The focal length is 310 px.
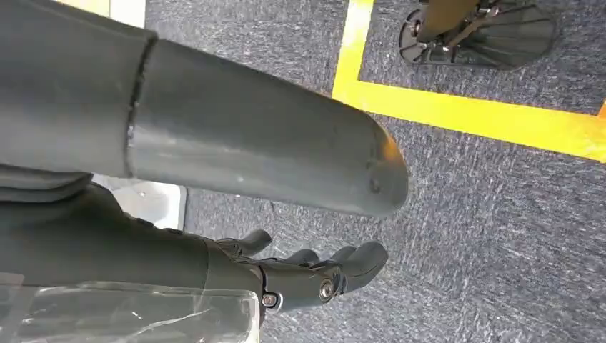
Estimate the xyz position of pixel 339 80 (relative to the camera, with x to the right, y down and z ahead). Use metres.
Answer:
(0.079, -0.211, 0.690)

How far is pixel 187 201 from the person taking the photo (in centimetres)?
112.5

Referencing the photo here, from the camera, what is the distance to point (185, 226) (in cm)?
114.8

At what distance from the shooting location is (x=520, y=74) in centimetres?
47.9

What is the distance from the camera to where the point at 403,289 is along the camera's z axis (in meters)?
0.644

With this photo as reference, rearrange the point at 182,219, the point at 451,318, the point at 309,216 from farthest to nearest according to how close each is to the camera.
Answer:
the point at 182,219 → the point at 309,216 → the point at 451,318

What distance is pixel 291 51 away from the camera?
768 millimetres

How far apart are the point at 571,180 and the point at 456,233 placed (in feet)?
0.622

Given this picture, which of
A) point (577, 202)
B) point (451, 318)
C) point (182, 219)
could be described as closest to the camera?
point (577, 202)

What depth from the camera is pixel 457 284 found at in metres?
0.575

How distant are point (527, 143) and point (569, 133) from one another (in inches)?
2.05

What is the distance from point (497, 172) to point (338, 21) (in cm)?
44.6

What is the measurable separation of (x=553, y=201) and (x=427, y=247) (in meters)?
0.218

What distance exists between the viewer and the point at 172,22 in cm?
108.7

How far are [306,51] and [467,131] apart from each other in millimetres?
409

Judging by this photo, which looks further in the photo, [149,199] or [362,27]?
[149,199]

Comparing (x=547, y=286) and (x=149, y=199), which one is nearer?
(x=547, y=286)

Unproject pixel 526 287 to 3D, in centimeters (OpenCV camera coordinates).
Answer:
(36.9, 18.7, 50.8)

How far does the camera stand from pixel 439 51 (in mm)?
535

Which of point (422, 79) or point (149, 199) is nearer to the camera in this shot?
point (422, 79)

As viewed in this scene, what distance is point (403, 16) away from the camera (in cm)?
58.7

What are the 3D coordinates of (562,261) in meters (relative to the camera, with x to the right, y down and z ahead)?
(0.401, 0.135, 0.474)

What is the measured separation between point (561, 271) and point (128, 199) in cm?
132.5
